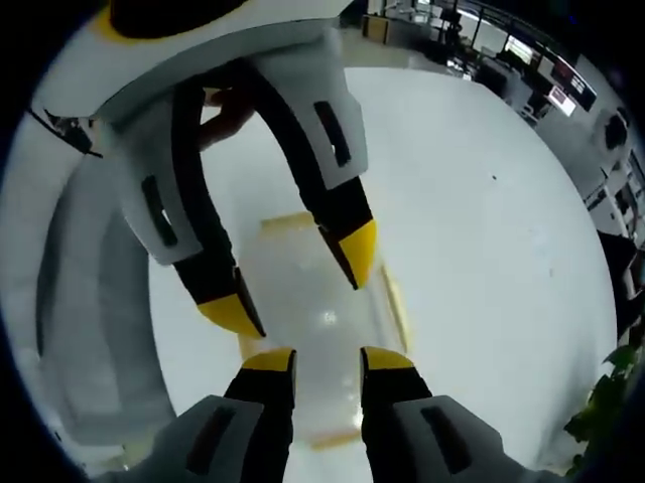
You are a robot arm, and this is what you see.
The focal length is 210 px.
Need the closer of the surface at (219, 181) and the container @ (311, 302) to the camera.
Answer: The container @ (311, 302) is nearer.
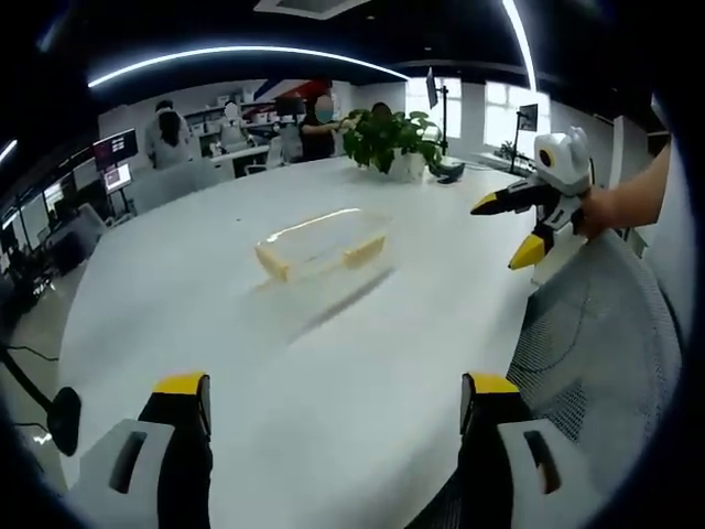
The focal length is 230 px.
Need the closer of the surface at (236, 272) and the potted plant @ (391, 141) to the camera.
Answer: The surface at (236, 272) is nearer.
